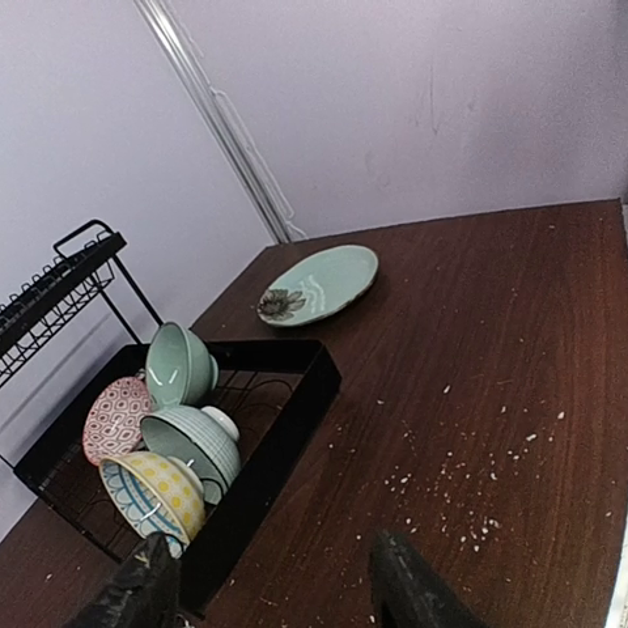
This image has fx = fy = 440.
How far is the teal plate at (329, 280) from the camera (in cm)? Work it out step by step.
True span ≈ 19.4 cm
Opposite edges: (262, 319), (374, 254)
Apparent span = sqrt((374 - 262)^2 + (319 - 254)^2) = 129 px
Distance from the camera = focal length * true span / apparent span = 440 * 19.4 / 129 = 66.2 cm
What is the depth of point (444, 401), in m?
0.387
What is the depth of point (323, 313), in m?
0.594
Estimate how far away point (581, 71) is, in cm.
42.0
